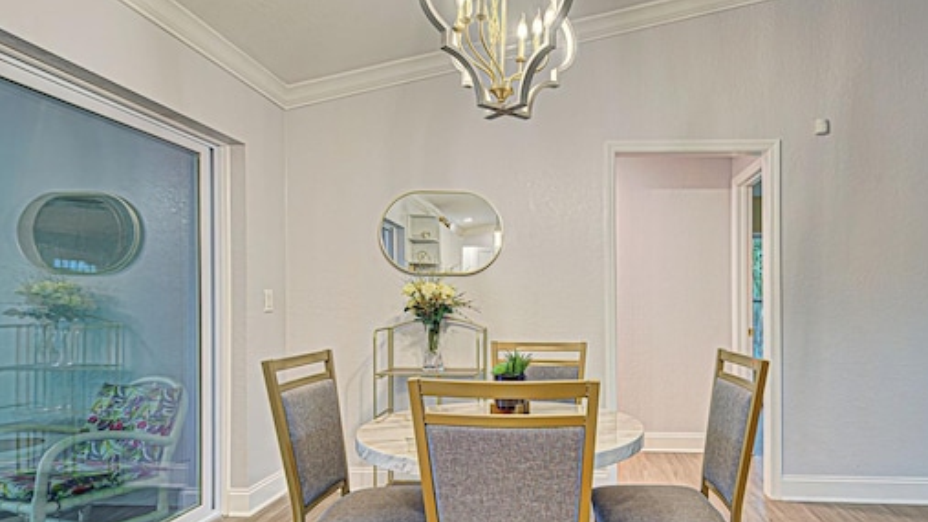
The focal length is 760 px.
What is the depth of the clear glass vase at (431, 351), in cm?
430.3
